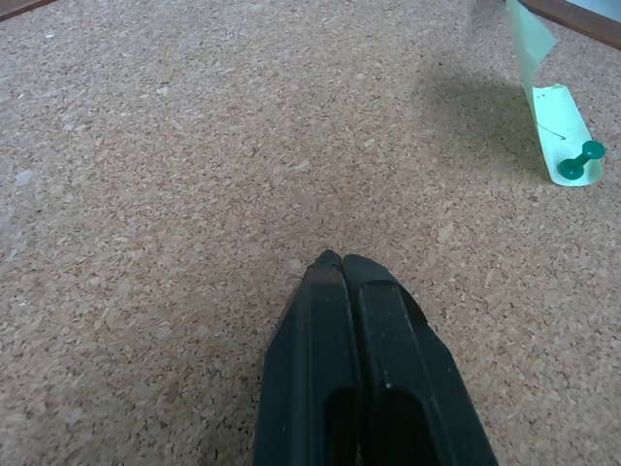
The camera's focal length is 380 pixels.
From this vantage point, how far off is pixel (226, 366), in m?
Roughly 0.091 m.
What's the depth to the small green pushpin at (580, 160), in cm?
The small green pushpin at (580, 160) sits about 12.4 cm away.
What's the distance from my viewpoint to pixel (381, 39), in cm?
Looks like 16.5 cm.
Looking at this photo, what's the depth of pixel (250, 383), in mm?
89 mm from the camera.
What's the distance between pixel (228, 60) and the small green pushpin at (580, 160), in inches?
Looks like 5.2 in.
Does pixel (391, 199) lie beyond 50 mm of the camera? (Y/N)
Y
